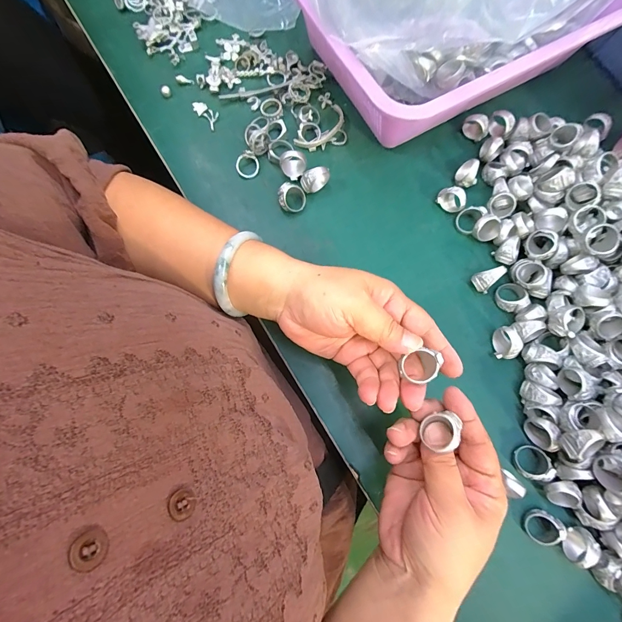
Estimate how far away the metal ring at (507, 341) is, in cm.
29.9
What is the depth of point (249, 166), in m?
0.333
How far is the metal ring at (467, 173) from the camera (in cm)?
33.2
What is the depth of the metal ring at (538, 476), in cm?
28.1
